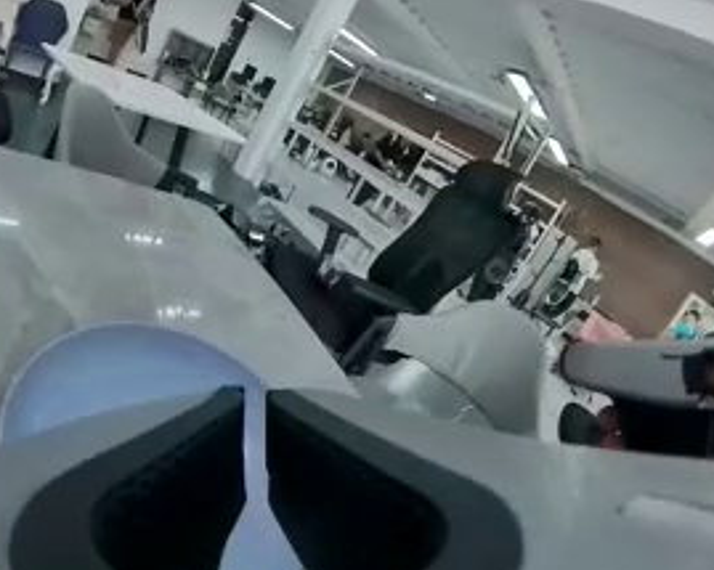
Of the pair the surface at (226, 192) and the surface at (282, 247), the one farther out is the surface at (226, 192).
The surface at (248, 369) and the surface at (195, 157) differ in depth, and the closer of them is the surface at (248, 369).
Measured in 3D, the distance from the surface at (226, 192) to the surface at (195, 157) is 0.65 m.
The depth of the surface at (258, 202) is 3.40 m.
